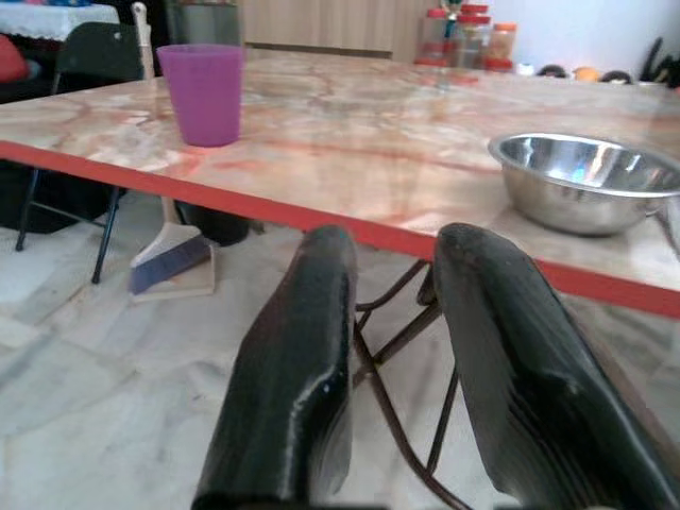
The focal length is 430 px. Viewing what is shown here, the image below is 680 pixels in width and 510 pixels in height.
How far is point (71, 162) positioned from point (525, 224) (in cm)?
37.2

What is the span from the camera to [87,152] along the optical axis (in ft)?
1.250

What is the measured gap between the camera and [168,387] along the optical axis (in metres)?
1.051

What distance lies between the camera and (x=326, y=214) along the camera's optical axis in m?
0.289

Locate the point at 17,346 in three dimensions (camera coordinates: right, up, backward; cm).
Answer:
(-86.7, -26.3, -114.8)

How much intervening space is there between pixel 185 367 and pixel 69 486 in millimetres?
345

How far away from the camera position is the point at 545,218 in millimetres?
276

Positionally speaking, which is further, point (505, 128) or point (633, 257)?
point (505, 128)

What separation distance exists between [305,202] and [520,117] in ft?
1.341

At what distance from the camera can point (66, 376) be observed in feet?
3.491

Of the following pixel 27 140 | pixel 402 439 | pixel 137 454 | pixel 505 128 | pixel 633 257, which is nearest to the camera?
pixel 633 257

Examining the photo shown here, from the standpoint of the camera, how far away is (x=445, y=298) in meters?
0.094

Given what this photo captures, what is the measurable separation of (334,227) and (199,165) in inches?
11.84

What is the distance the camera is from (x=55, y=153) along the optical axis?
37.8 cm

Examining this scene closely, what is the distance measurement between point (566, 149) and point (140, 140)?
378 millimetres

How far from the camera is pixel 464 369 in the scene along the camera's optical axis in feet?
0.270

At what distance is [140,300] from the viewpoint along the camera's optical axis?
1.337 m

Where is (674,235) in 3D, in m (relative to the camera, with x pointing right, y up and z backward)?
(0.213, 0.009, -0.271)

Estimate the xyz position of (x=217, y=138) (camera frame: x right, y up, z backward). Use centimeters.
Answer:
(-11.5, 10.4, -40.3)

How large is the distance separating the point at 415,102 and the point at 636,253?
1.467 feet

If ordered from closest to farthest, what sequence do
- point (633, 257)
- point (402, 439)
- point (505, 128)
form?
point (633, 257)
point (505, 128)
point (402, 439)

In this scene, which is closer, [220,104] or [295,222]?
[295,222]
